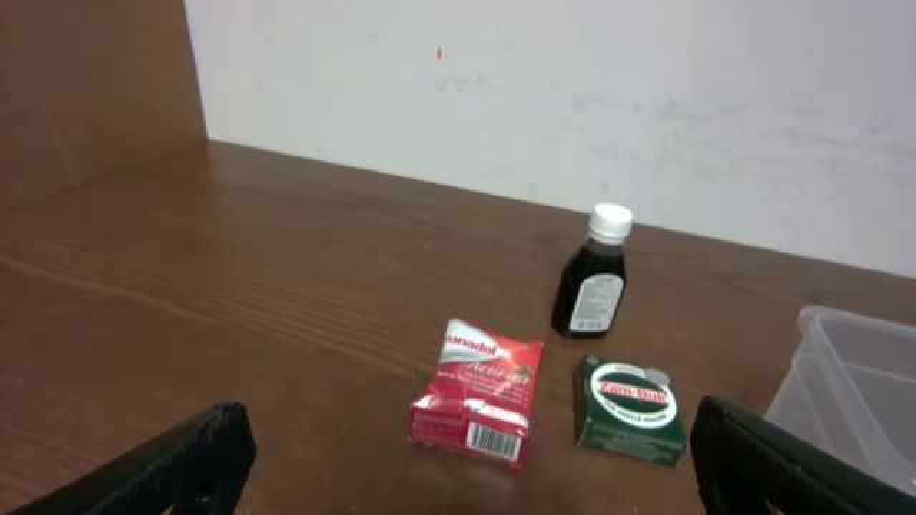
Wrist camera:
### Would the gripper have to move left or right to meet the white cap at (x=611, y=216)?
right

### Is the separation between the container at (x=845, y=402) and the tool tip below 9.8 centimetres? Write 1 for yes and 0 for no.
0

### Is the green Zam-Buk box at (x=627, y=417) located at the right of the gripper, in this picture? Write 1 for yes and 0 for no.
1

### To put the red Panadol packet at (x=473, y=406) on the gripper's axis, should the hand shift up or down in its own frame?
down

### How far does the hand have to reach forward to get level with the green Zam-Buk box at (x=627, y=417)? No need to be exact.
about 14 centimetres

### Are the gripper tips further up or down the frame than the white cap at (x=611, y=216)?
down

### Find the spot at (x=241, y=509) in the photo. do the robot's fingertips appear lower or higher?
higher

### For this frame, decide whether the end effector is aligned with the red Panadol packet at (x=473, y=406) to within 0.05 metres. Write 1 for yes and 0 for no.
0

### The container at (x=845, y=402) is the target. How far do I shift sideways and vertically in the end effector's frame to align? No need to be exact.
18 centimetres right / 8 centimetres down

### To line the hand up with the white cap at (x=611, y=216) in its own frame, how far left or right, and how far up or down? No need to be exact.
11 centimetres right / 5 centimetres down

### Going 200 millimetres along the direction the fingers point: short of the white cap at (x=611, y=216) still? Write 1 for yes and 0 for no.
1

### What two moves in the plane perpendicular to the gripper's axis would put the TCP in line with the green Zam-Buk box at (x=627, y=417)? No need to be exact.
10 centimetres right / 14 centimetres down

